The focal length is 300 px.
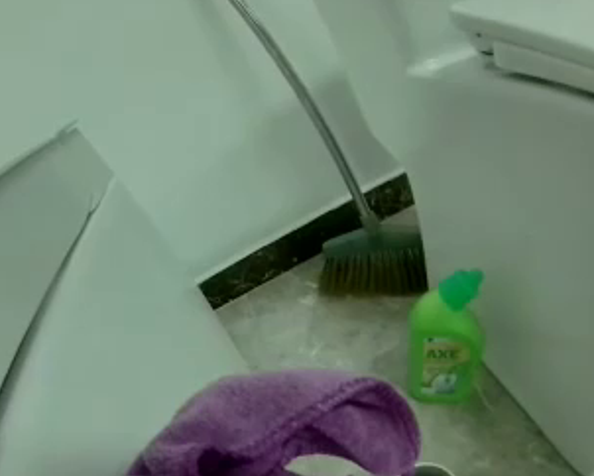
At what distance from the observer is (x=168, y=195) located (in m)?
0.61

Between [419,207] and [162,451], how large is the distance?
1.424ft

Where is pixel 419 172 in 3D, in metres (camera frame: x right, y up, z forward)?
(0.150, 0.083, 0.391)

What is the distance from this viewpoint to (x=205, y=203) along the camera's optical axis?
64.8 cm

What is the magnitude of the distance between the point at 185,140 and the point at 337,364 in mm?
520

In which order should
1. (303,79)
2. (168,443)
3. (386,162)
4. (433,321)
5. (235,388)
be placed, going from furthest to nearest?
1. (386,162)
2. (303,79)
3. (433,321)
4. (235,388)
5. (168,443)

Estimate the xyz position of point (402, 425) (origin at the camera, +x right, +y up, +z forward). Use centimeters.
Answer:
(5.0, -7.5, 11.5)

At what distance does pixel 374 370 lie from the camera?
19.43 inches

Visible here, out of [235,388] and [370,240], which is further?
[370,240]

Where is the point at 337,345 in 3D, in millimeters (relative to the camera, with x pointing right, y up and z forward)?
(83, -196, 558)

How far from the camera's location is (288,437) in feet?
0.29

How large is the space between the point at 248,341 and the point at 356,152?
1.633ft

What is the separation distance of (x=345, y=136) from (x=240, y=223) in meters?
0.30

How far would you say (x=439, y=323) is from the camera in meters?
0.33

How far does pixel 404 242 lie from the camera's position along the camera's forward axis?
1.886 ft

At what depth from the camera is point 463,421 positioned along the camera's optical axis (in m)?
0.39

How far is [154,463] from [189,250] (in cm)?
63.4

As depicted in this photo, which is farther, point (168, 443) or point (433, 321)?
point (433, 321)

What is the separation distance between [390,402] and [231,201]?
603 mm

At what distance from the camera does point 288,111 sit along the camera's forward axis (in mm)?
649

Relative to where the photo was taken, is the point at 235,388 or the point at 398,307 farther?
the point at 398,307

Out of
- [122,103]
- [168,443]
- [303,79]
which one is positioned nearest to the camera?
[168,443]

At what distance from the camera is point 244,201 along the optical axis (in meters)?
0.68
